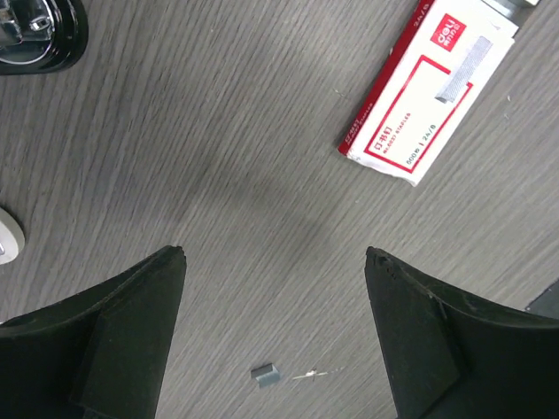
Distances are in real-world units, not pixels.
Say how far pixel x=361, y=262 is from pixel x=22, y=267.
Looks like 174 mm.
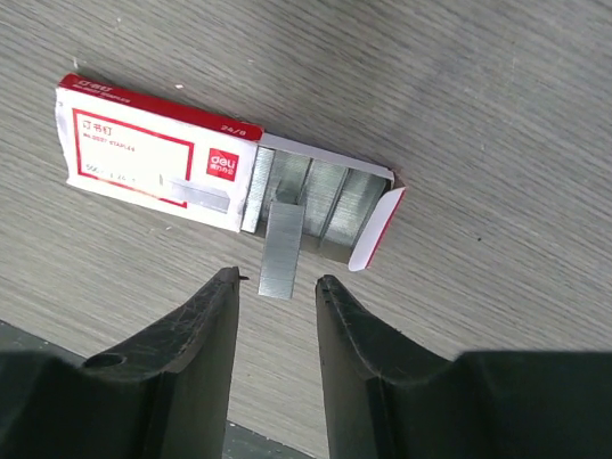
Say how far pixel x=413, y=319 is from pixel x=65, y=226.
Looks like 156 mm.
